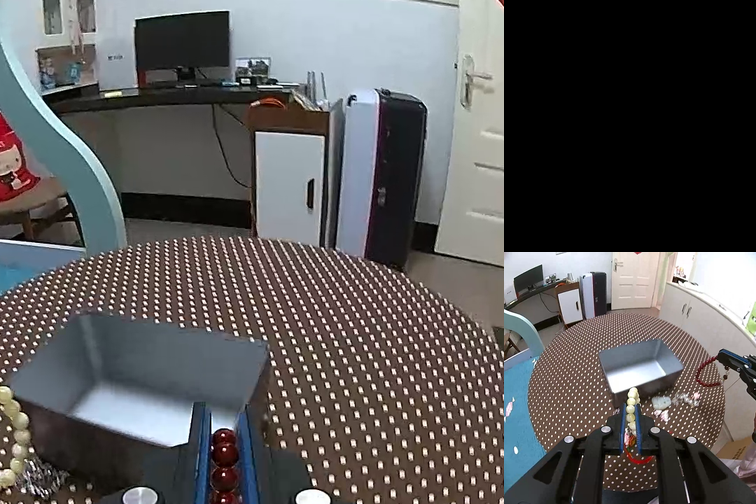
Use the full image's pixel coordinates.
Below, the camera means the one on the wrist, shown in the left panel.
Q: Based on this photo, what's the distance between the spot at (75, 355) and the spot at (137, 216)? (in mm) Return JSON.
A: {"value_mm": 2465}
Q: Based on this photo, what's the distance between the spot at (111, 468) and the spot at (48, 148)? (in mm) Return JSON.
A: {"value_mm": 812}
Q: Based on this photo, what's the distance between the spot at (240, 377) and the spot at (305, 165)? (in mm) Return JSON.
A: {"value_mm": 1424}
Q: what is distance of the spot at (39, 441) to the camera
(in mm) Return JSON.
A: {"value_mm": 231}
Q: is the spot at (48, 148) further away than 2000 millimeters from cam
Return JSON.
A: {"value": false}
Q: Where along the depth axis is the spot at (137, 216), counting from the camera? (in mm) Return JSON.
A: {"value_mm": 2666}
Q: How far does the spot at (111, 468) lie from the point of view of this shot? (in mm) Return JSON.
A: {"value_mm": 216}
